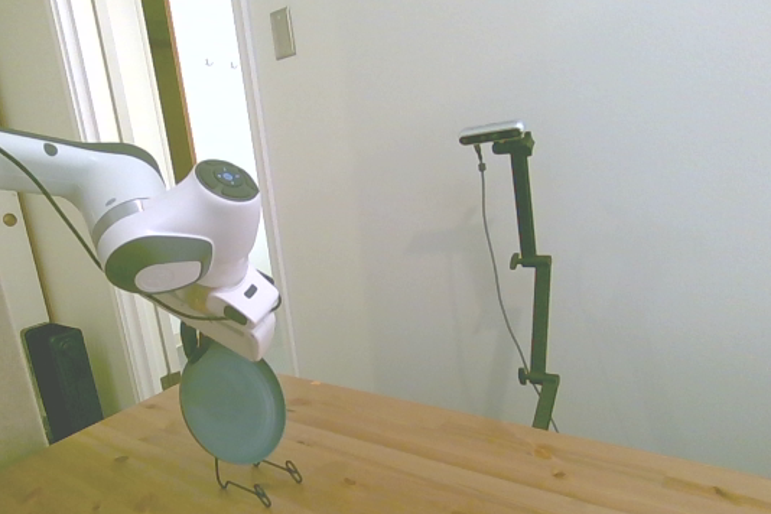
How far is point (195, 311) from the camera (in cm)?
74.1
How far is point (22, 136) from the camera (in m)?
0.549
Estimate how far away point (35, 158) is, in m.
0.554
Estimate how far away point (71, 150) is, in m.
0.586
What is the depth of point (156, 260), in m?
0.562
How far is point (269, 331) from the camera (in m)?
0.727
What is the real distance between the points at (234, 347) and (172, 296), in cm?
10.5
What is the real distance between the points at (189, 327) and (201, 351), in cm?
4.6
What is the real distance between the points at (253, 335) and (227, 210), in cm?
18.7
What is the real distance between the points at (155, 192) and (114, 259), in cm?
8.9
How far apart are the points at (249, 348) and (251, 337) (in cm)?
3.5
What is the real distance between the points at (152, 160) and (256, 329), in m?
0.233
